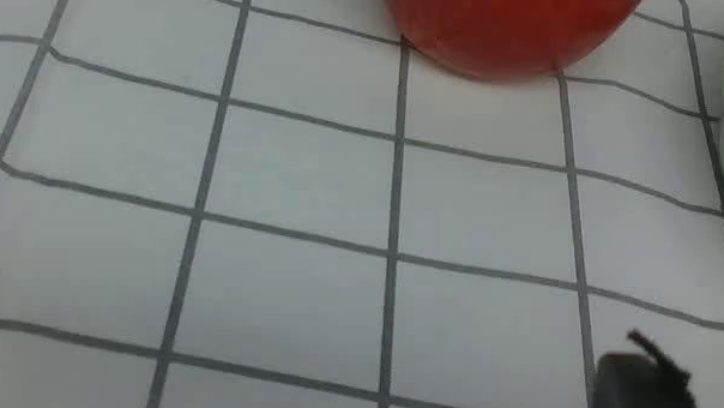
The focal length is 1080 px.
The distance between the camera and the surface at column 53, row 75 comes out to 265 millimetres.
Comparing the surface at column 255, row 19 with the surface at column 517, row 318, the nearer to the camera is the surface at column 517, row 318.
In camera coordinates, the surface at column 259, row 360 has a depth of 229 millimetres.
A straight line from the surface at column 548, row 47 to the surface at column 53, row 75 would be 127 millimetres long.
The estimated distance from the surface at column 517, row 318 to the surface at column 255, row 19 is 110 millimetres.
The direct distance between the surface at column 259, row 360 and the surface at column 424, row 187 works out to 70 millimetres.
